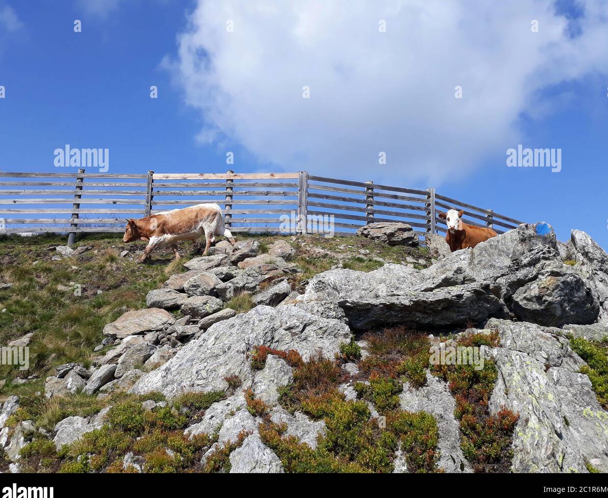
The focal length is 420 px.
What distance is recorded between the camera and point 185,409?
8.45 metres

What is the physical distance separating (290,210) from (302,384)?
13854mm

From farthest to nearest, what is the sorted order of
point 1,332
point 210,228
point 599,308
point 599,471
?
1. point 210,228
2. point 1,332
3. point 599,308
4. point 599,471

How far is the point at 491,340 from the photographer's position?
29.6 ft

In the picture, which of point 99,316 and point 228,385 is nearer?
point 228,385

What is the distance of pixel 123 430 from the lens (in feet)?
26.1

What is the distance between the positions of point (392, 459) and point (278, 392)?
2.64 m

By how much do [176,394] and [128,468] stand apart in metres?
2.10

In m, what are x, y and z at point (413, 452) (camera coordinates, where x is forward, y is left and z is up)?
(6.93, -1.80, -3.35)

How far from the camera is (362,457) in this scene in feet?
22.7

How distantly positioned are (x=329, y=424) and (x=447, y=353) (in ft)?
10.1

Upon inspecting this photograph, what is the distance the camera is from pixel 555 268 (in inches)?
412

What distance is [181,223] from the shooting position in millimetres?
18864

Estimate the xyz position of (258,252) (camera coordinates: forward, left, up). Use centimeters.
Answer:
(1787, 191, -15)

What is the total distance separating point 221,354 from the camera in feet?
31.9

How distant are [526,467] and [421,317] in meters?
4.07

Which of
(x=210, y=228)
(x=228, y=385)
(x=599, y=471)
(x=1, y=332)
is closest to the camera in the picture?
(x=599, y=471)

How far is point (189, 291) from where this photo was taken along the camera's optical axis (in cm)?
1407

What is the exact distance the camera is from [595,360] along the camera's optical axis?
9.09 metres

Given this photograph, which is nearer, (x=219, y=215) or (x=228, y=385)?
(x=228, y=385)

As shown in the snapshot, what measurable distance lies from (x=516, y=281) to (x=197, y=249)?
1370 centimetres

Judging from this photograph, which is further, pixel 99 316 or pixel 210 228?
pixel 210 228

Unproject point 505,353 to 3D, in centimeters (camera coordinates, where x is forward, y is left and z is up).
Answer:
(847, -405, -211)
